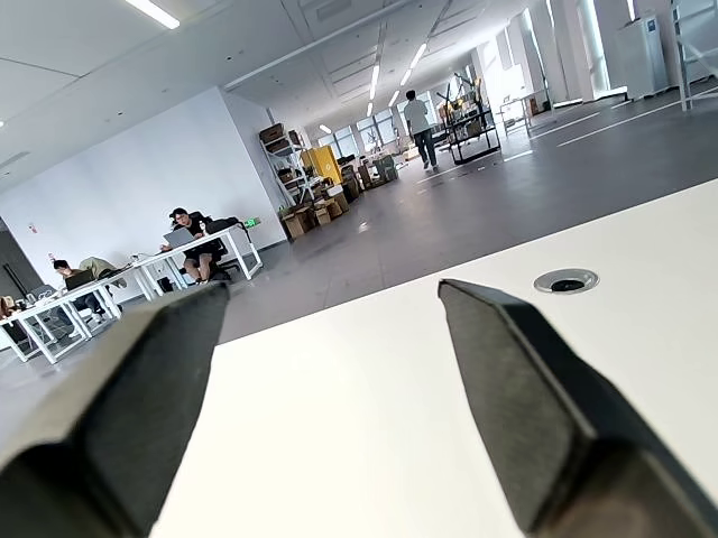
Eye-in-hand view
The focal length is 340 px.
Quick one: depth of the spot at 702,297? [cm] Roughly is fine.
~30 centimetres.
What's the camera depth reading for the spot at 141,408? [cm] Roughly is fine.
~6 centimetres.
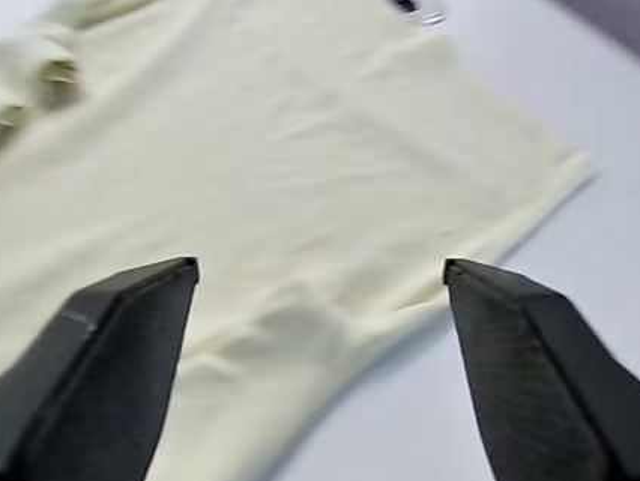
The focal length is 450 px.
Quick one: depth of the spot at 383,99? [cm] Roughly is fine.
~32 centimetres.
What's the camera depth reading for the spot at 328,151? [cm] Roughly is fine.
~28 centimetres.
